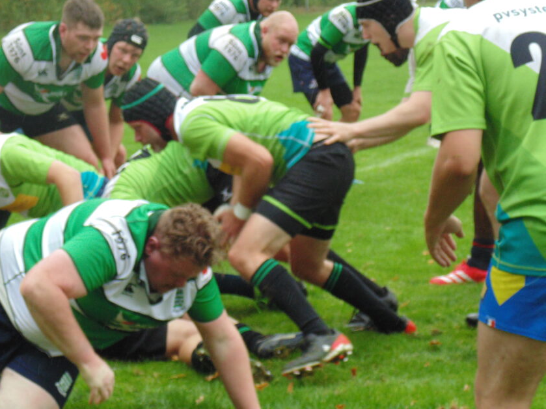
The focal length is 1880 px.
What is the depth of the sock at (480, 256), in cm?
880.0
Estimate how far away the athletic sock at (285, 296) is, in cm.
685.0
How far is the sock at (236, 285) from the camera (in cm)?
770.0
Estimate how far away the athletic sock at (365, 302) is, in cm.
725.0
